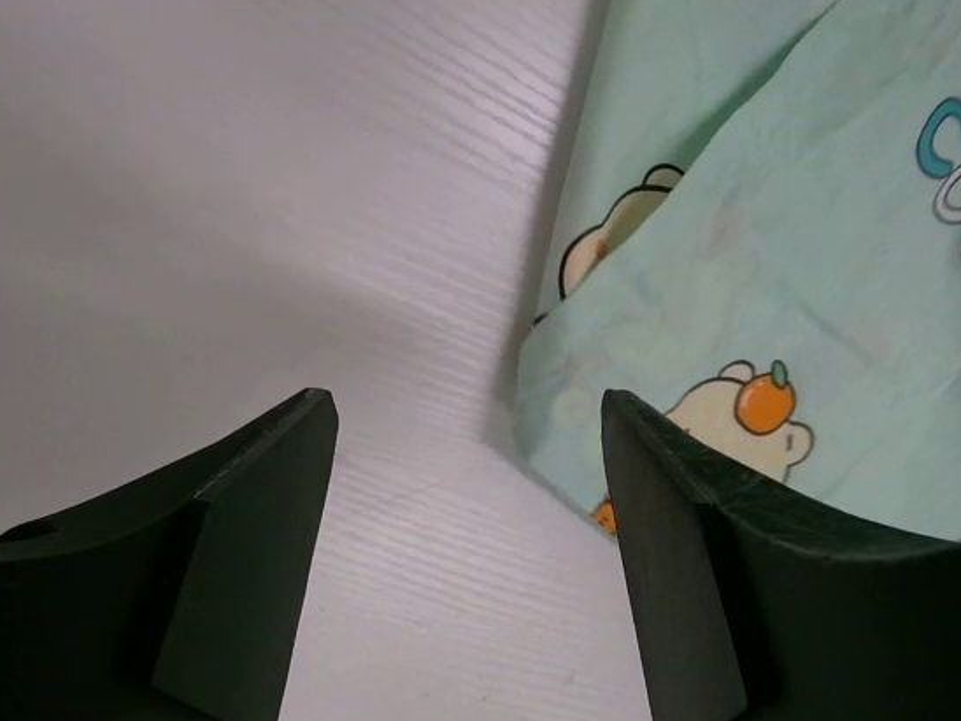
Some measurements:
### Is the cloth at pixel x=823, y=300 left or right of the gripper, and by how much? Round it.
12 centimeters right

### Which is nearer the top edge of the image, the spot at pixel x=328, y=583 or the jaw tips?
the jaw tips

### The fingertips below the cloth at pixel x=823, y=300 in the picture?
yes

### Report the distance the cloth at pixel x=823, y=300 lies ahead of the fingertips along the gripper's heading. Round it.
7 centimeters

